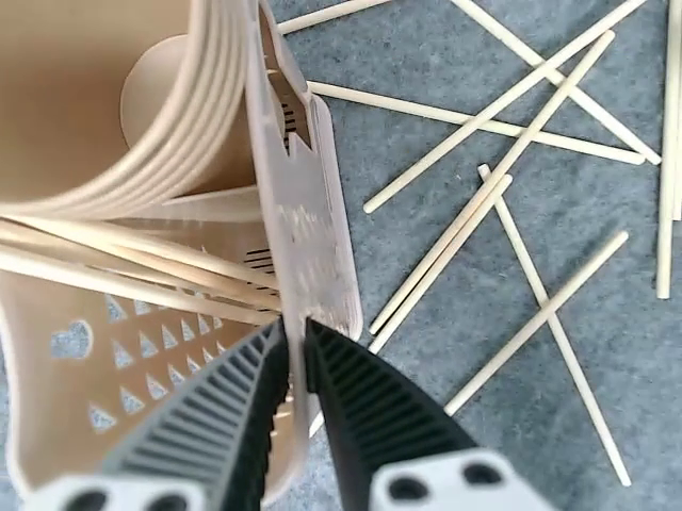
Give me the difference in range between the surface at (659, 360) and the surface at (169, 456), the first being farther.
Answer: 18.9 cm
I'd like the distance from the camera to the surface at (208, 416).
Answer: 9.2 cm
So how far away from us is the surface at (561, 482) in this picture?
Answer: 28.7 cm
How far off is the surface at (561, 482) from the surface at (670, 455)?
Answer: 6.4 cm
